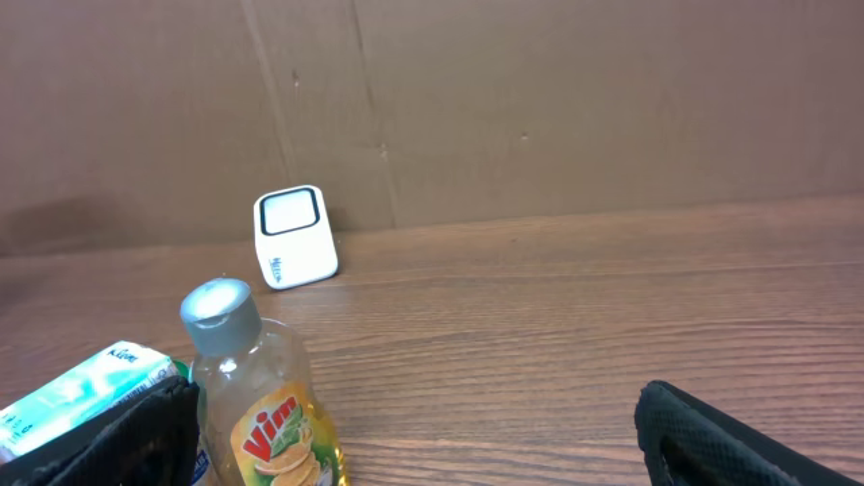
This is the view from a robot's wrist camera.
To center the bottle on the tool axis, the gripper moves 78 millimeters left and 111 millimeters down.
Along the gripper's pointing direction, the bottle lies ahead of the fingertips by 82 millimeters.
